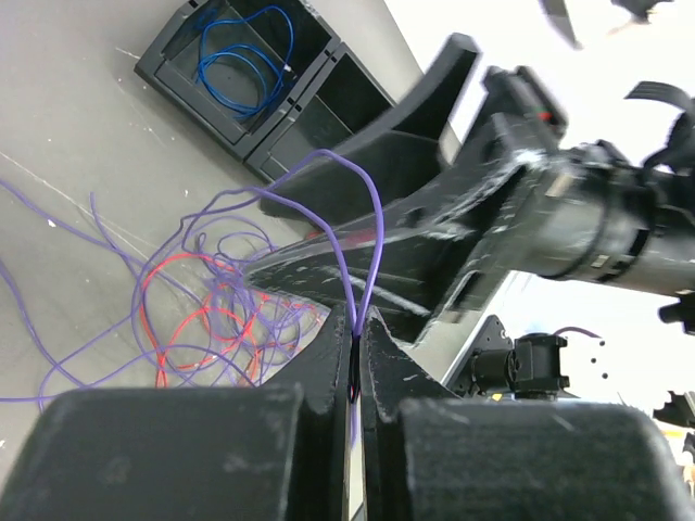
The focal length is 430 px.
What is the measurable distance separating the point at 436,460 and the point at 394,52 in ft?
2.367

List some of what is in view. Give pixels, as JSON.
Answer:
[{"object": "purple strand", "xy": [378, 220]}, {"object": "coiled blue cable", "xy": [245, 59]}]

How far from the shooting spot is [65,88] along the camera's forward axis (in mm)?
356

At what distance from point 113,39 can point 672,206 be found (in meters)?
0.453

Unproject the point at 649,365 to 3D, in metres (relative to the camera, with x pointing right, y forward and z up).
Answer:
(0.313, 0.442, -0.110)

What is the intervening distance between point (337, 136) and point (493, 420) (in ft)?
1.769

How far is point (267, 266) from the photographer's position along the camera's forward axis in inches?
6.72

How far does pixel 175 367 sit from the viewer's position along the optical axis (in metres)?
0.367

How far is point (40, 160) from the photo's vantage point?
33.4 centimetres

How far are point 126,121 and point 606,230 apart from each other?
1.288 feet

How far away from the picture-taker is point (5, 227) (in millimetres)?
312

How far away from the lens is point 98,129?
366 mm

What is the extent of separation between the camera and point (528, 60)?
0.639 metres

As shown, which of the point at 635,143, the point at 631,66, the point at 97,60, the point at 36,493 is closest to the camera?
the point at 36,493

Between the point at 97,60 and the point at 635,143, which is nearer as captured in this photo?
the point at 97,60

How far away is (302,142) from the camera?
50.4cm

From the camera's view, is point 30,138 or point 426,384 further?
point 30,138

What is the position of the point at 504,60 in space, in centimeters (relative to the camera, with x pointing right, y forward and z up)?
(23.6, 65.6, 31.4)
